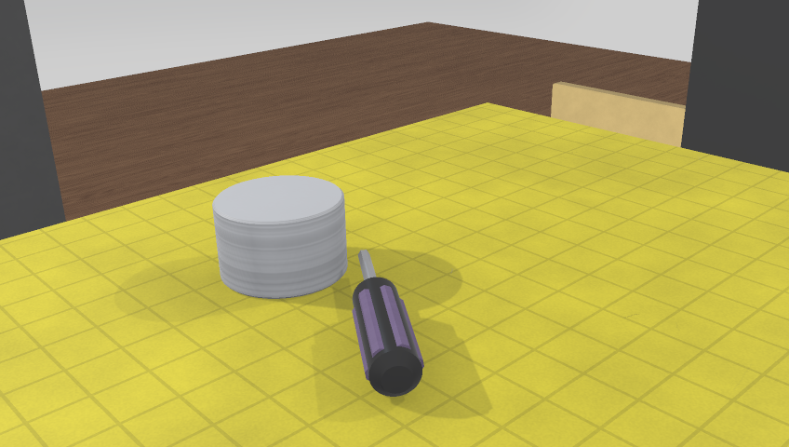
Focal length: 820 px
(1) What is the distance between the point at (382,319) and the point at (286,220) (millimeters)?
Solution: 55
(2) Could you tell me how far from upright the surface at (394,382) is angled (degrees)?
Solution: 0
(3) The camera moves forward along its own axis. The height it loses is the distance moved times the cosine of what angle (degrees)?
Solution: 67
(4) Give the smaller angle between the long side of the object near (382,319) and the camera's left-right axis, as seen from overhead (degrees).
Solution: 82
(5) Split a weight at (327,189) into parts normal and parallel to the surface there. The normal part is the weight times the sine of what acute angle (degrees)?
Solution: 90
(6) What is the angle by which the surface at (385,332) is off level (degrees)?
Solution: 9
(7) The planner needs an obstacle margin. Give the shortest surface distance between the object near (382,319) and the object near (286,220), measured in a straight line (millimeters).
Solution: 5
